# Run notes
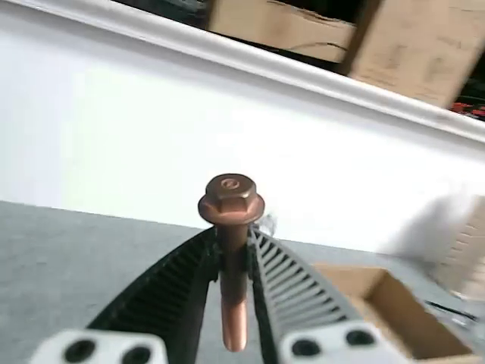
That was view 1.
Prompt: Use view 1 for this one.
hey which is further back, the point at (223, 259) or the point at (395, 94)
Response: The point at (395, 94)

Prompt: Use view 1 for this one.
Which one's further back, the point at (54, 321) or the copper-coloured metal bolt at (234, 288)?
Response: The point at (54, 321)

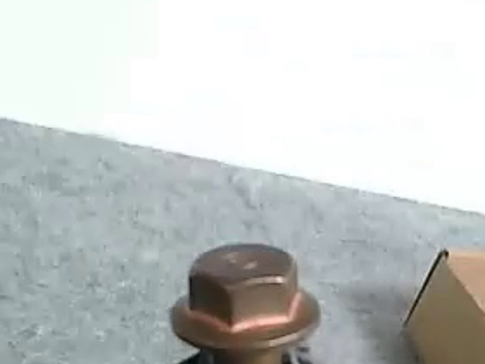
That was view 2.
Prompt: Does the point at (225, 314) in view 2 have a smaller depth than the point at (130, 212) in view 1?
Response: Yes

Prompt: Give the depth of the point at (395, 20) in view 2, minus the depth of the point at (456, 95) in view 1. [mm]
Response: -79 millimeters

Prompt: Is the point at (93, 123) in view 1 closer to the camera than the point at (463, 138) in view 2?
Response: Yes

